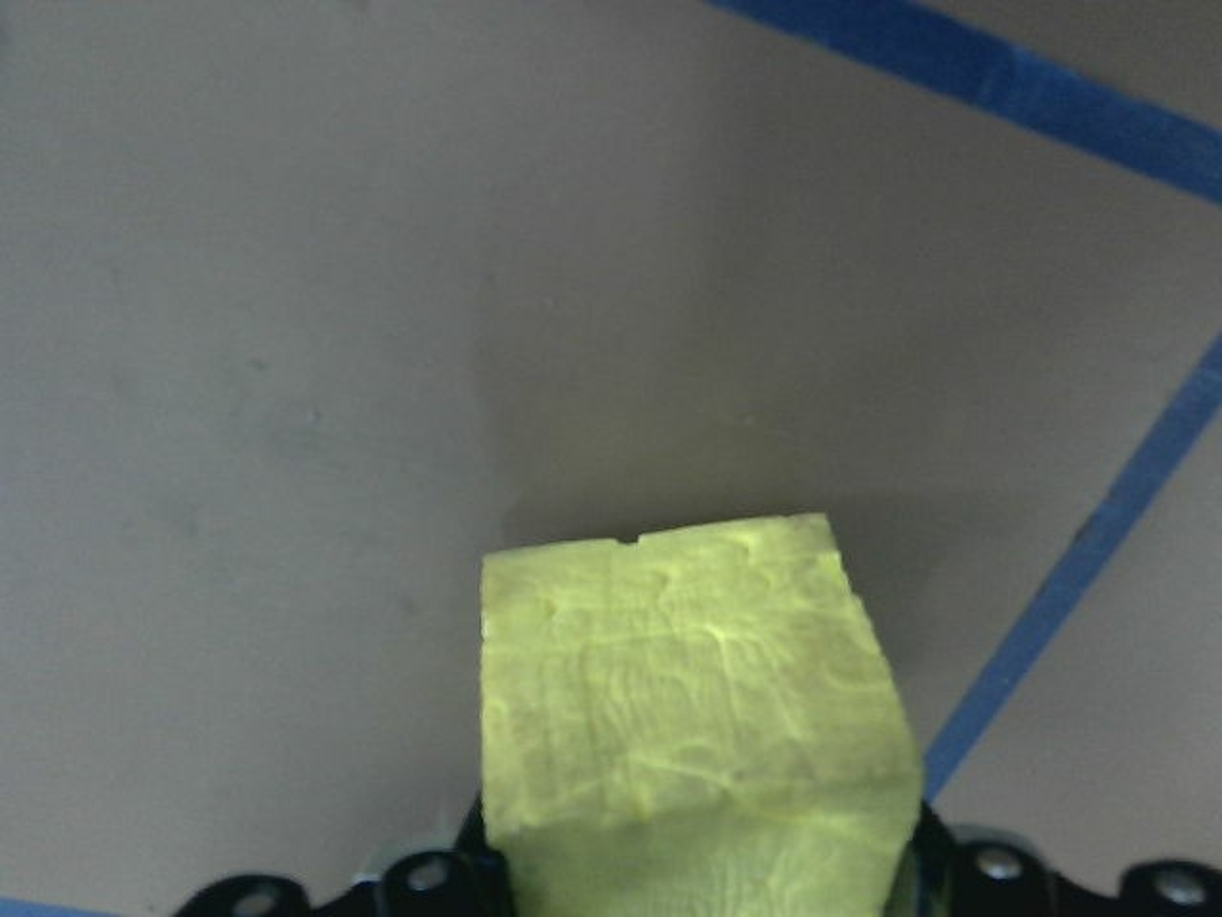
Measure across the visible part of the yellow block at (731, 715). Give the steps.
True size ≈ 6.0 cm
Endpoints: (480, 715), (905, 715)
Apparent size = 905 - 480 = 425 px
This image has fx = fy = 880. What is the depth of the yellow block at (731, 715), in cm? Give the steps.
Depth = focal length × true size / apparent size = 880 × 6.0 / 425 = 12.4 cm
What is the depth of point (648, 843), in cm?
11.7
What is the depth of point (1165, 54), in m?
0.132
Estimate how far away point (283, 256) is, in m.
0.140
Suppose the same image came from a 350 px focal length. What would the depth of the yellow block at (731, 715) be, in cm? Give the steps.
Depth = focal length × true size / apparent size = 350 × 6.0 / 425 = 4.9 cm
